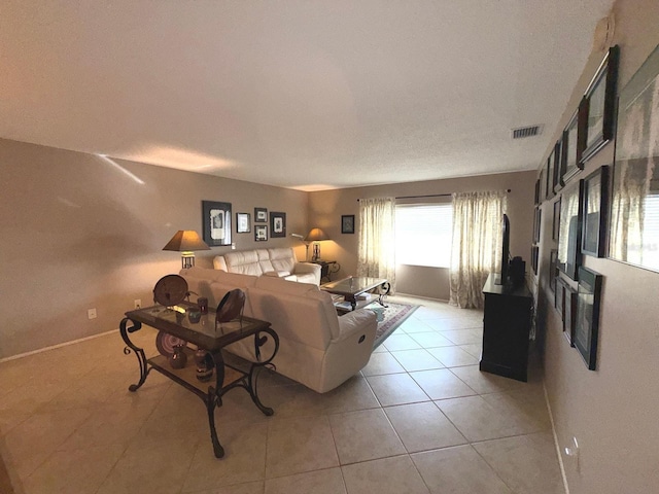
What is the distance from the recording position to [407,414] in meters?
2.02

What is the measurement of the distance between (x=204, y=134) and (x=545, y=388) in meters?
3.85

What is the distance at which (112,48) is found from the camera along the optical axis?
1341 mm

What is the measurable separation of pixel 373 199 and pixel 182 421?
4808 millimetres

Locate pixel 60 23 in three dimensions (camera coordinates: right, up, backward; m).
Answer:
(-1.19, 0.99, -1.18)

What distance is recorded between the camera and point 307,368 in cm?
209

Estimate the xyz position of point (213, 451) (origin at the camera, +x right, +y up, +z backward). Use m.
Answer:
(-0.73, -1.29, -1.67)

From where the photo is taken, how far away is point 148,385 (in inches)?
93.0

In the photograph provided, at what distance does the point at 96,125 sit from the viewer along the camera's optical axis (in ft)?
7.66

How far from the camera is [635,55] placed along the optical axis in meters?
0.87

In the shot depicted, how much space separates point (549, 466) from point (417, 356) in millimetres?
1406

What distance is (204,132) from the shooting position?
252cm

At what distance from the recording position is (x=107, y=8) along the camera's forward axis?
1.10m

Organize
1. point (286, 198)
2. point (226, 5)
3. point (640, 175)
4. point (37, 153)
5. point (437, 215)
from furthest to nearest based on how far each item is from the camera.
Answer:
point (286, 198), point (437, 215), point (37, 153), point (226, 5), point (640, 175)

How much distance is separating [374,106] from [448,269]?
394cm

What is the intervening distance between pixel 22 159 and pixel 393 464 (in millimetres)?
4411

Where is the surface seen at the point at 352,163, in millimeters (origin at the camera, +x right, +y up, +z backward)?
(323, 1170, -3699)

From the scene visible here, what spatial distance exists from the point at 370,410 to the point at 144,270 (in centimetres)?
356

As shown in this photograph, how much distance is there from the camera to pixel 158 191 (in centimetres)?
388

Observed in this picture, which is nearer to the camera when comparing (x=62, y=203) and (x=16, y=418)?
(x=16, y=418)

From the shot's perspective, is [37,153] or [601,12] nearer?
[601,12]

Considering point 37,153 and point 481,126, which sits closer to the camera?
point 481,126

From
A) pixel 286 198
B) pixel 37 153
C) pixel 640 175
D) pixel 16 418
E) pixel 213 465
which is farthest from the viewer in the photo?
pixel 286 198
